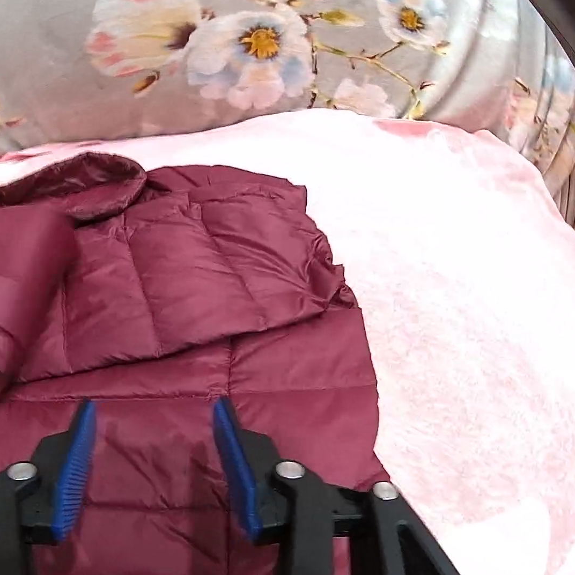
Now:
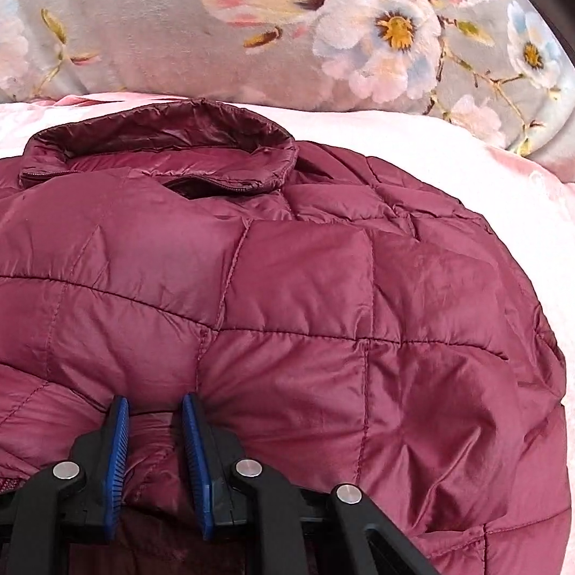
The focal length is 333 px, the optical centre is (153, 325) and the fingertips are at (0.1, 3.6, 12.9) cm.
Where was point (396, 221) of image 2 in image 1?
[187, 213]
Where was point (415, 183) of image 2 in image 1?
[246, 177]
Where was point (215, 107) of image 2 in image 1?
[96, 157]
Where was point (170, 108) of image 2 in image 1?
[66, 164]
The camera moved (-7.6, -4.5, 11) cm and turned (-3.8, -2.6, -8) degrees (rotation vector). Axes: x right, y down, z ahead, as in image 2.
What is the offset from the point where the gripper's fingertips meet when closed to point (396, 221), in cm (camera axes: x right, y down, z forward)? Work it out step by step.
Same point in image 1: (187, 213)
Lens distortion: too large to triangulate
Estimated depth ≈ 14.0 cm
Right of the camera ≈ 13.3 cm
Down from the camera ≈ -5.7 cm
Offset = (right, down, depth) − fingertips = (13.3, -5.7, 14.0) − (0.1, 3.6, 12.9) = (13.2, -9.3, 1.1) cm
Between the fingers? no
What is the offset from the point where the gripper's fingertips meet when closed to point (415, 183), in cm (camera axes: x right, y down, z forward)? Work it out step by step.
Same point in image 1: (246, 177)
Lens distortion: too large to triangulate
Estimated depth ≈ 18.3 cm
Right of the camera ≈ 20.7 cm
Down from the camera ≈ -11.2 cm
Offset = (right, down, depth) − fingertips = (20.7, -11.2, 18.3) − (0.1, 3.6, 12.9) = (20.6, -14.8, 5.4) cm
Between the fingers? no
